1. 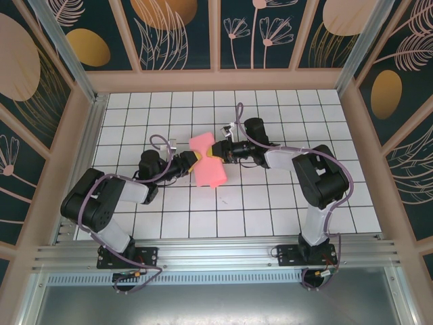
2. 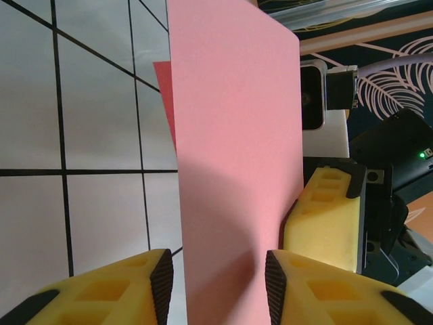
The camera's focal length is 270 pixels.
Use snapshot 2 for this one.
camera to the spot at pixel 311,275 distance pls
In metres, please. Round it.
0.07

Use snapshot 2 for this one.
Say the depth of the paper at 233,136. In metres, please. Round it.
0.09

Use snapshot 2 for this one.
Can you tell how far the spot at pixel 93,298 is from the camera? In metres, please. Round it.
0.07

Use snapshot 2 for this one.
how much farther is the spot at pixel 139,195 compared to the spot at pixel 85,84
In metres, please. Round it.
0.06

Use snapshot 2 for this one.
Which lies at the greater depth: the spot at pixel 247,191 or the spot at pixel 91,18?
spot at pixel 91,18

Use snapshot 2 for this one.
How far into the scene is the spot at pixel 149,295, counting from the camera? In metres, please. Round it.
0.07

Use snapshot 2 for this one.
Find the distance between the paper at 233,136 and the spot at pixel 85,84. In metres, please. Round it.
0.17

